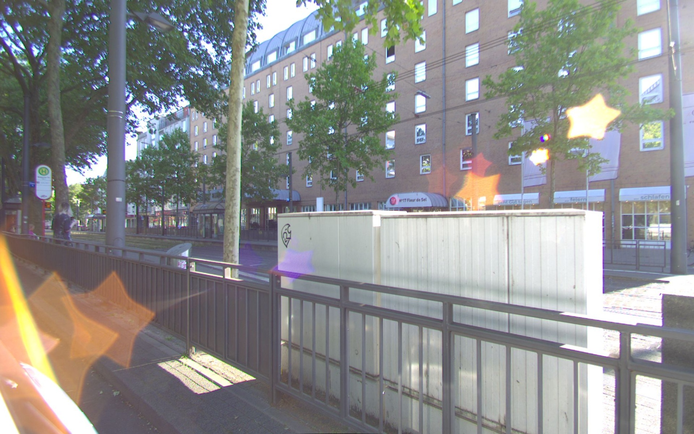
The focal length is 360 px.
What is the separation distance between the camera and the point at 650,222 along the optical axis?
21.9 meters

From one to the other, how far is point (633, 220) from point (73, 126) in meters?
38.6

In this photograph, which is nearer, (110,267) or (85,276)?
(110,267)

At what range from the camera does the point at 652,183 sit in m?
21.7

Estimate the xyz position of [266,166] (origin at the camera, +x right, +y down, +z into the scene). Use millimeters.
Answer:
(-5768, -3709, 27840)

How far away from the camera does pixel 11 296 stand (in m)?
7.56

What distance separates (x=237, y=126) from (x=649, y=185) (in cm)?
2653

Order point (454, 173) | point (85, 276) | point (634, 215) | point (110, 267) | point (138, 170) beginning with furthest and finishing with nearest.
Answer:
1. point (138, 170)
2. point (454, 173)
3. point (634, 215)
4. point (85, 276)
5. point (110, 267)

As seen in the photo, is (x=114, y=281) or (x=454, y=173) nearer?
(x=114, y=281)

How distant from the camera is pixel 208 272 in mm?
10342

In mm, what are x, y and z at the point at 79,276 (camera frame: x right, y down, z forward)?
(-4840, 1083, 6667)

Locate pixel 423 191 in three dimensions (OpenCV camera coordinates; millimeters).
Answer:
(7350, -2150, 32308)

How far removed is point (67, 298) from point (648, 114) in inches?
616

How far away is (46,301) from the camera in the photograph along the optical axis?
6405mm

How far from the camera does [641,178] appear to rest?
72.6 ft

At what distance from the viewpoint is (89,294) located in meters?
6.74

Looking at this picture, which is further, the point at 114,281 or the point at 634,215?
the point at 634,215

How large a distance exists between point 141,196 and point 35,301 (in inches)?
1704

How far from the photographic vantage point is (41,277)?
29.8 feet

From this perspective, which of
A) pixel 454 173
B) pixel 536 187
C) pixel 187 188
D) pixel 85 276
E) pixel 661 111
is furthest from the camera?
pixel 187 188

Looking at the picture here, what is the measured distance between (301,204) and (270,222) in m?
5.26

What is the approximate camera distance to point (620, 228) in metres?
22.7

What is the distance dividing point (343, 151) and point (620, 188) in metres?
17.7
